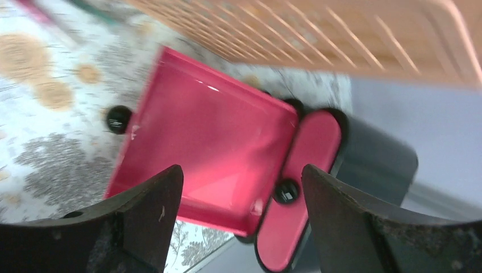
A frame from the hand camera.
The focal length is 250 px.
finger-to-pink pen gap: 23.0 cm
